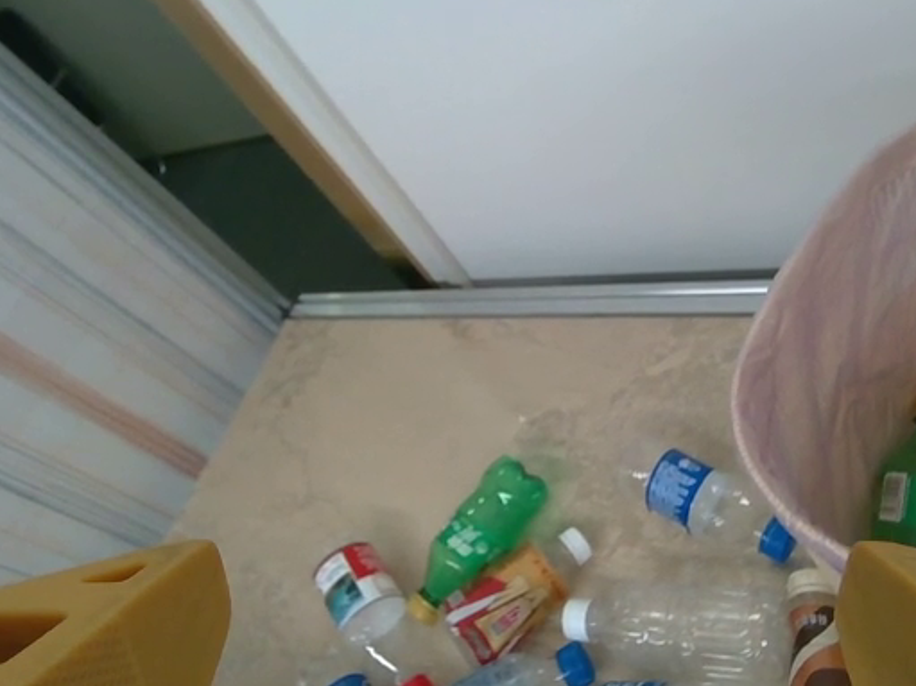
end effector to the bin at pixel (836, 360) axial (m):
0.260
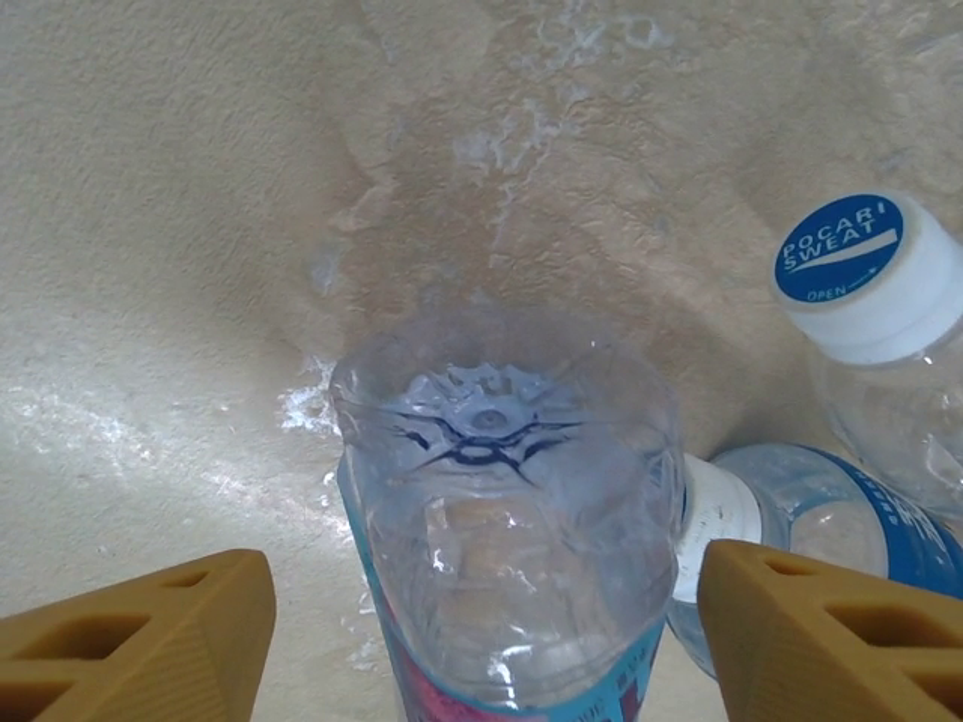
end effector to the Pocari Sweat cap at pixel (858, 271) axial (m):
0.038
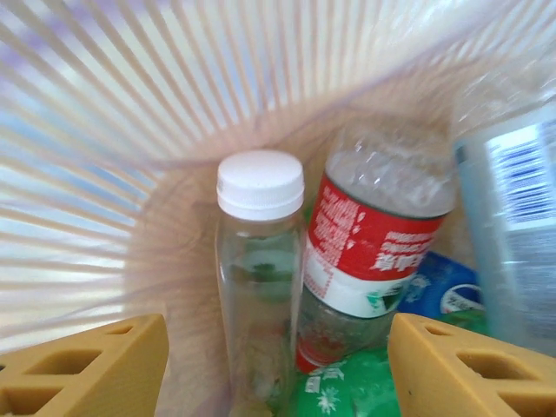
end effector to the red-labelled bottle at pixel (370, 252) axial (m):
0.059
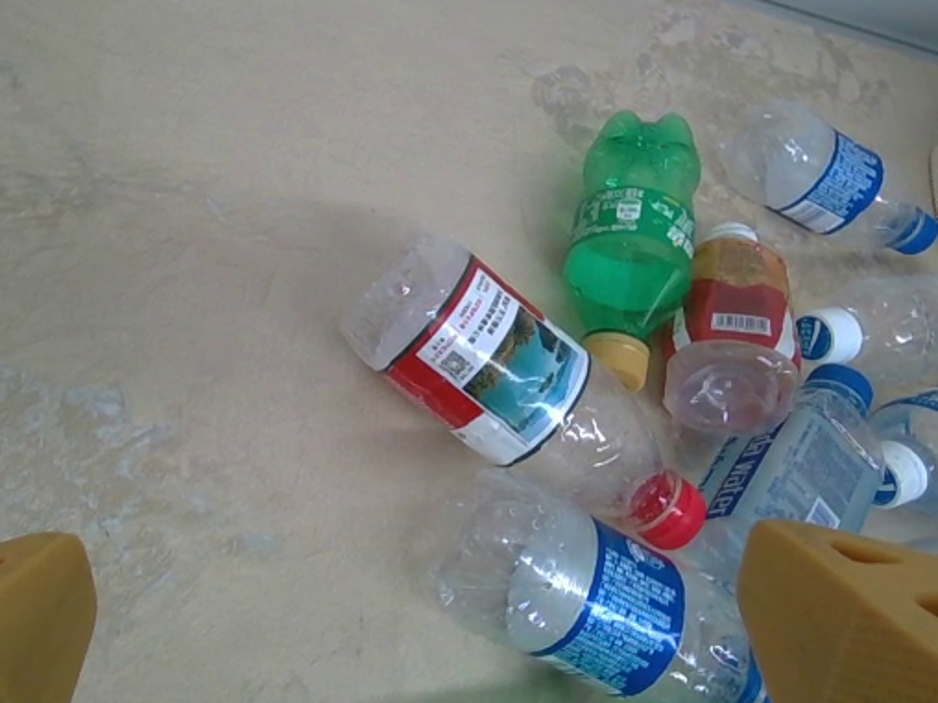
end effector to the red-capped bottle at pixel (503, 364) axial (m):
0.164
